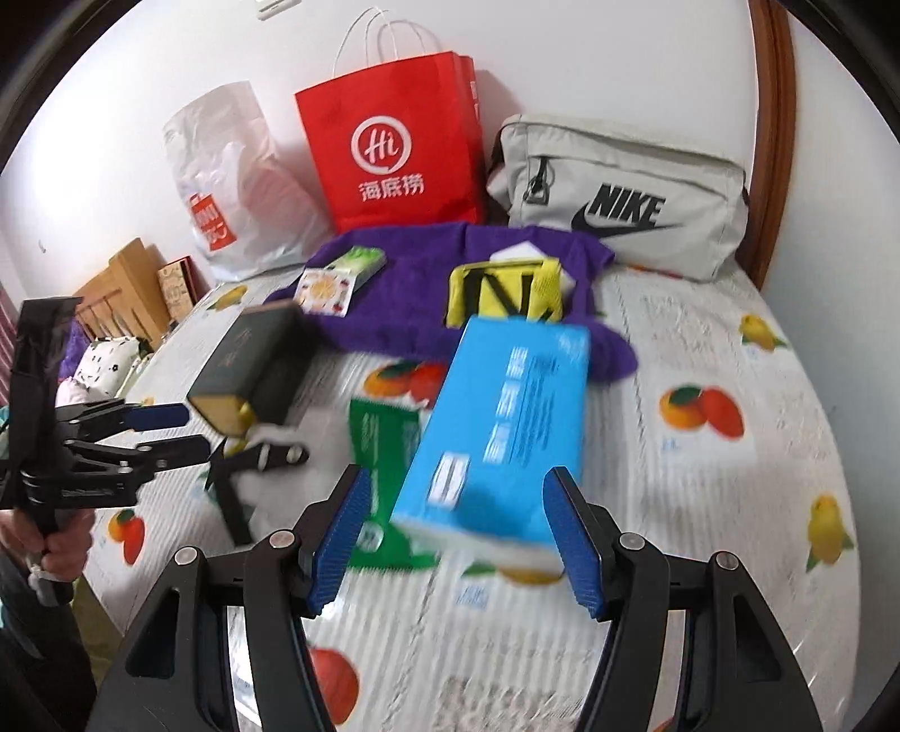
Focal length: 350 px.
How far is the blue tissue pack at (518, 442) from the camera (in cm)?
18.8
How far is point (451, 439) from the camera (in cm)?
18.0
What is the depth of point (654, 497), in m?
0.194
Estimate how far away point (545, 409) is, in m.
0.183
